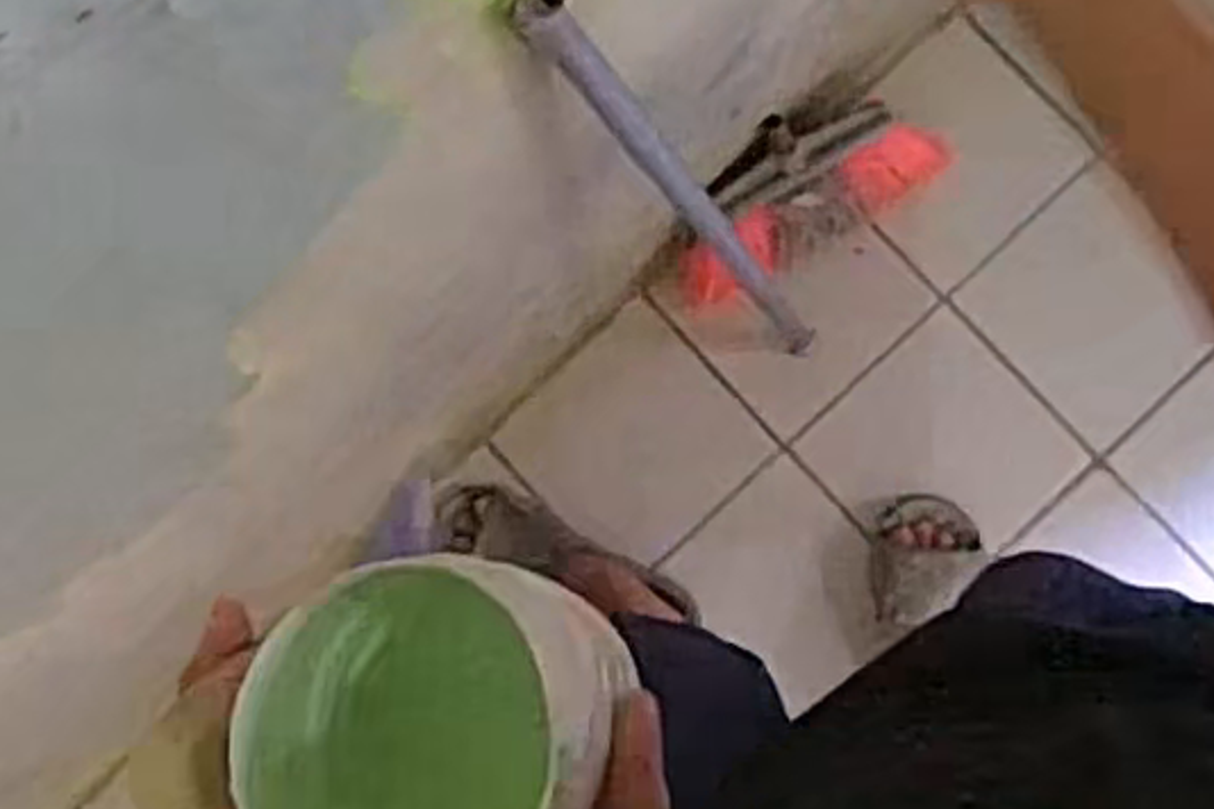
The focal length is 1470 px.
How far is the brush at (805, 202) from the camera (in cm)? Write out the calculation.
Opposite edges: (676, 288), (935, 133)
True size parallel to the image plane ≈ 28.7 cm
Apparent size = √((935 − 676)² + (288 − 133)²) = 302 px
Depth = focal length × true size ÷ apparent size = 1470 × 28.7 ÷ 302 = 139.7 cm
